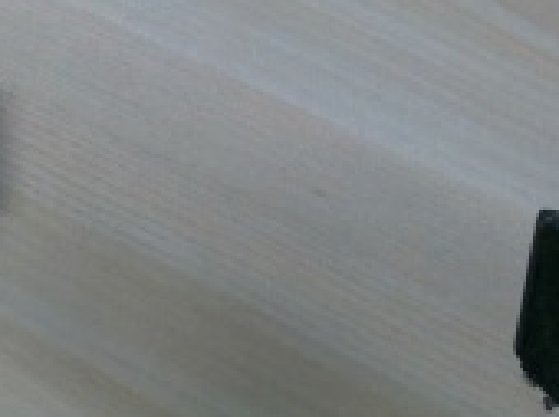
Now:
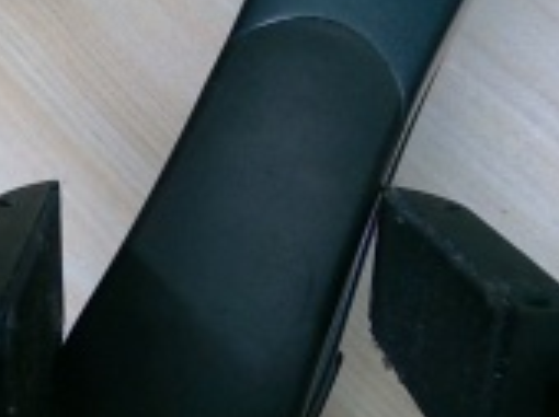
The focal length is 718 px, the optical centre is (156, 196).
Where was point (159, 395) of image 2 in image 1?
out of view
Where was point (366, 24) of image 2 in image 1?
out of view
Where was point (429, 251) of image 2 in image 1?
on the gripper
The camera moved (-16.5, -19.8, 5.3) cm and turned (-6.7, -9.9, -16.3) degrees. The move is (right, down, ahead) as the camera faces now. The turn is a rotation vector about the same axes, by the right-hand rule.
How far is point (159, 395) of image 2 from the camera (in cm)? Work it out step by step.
Match in image 1: out of view, so can't triangulate
Estimated depth ~ 8.3 cm
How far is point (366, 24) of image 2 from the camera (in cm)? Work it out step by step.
Match in image 1: out of view, so can't triangulate
Estimated depth ~ 9.0 cm
